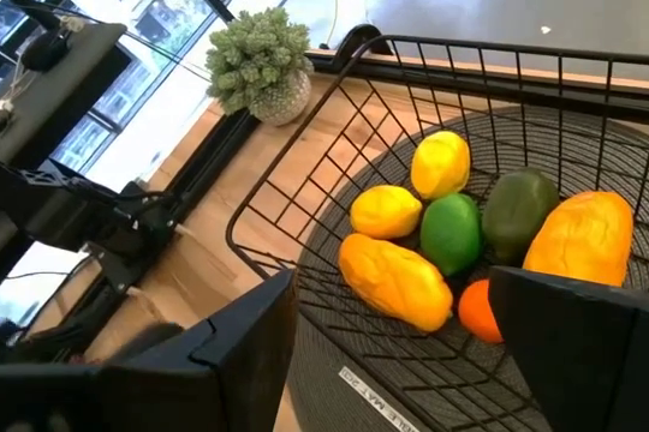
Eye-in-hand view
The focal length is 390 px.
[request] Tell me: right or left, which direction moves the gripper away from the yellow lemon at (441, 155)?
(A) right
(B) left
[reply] B
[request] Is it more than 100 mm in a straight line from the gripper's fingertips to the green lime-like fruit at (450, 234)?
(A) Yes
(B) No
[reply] A
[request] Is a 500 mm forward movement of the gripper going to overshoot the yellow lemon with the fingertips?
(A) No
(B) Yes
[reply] B
